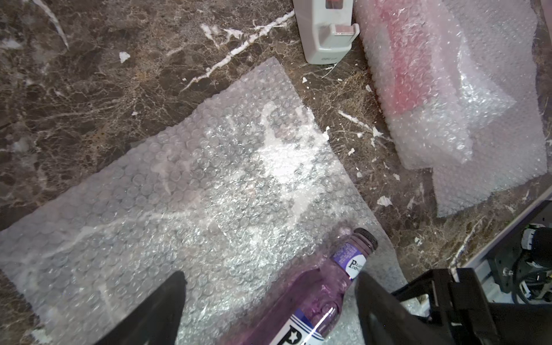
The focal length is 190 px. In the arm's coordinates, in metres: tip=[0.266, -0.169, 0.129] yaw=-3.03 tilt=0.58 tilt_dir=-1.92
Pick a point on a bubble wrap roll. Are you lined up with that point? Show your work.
Bubble wrap roll: pixel (233, 193)
Spot straight below the gripper: (238, 227)
Error right in the picture ≈ -0.007 m
Error up in the picture ≈ 0.035 m
Picture right, in the arm's axes = (cos(yaw), sin(yaw)) = (cos(-3.03), sin(-3.03)) = (-0.994, -0.111)
Picture up, in the arm's axes = (-sin(yaw), cos(yaw)) = (0.111, -0.994)
Move = error right × picture right + error up × picture up = -0.007 × (-0.994, -0.111) + 0.035 × (0.111, -0.994) = (0.011, -0.034) m
New position = tip + move = (0.266, -0.169) + (0.011, -0.034) = (0.277, -0.203) m
Length of the move = √(0.011² + (-0.034)²) = 0.036 m
Lined up (within 0.02 m)? 0.036 ≥ 0.02, so no
